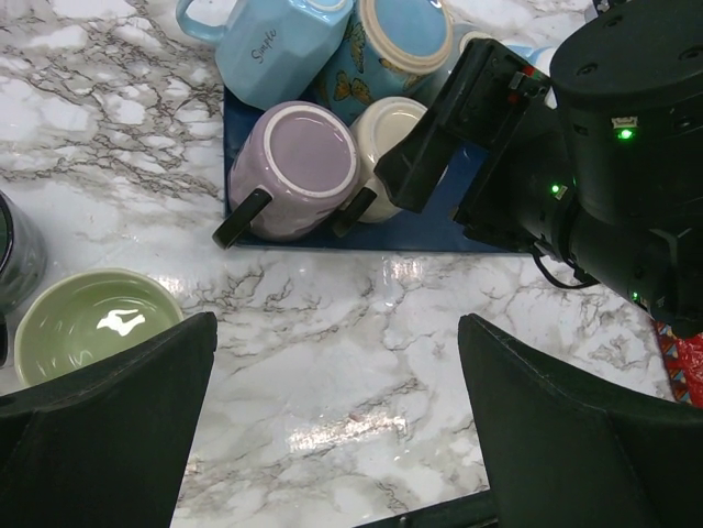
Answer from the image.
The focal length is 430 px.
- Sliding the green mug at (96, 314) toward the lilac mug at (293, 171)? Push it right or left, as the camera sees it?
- Right.
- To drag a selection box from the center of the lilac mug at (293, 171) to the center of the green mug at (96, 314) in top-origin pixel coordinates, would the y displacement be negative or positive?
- Positive.
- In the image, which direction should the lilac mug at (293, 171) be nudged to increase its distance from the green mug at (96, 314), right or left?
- Right.
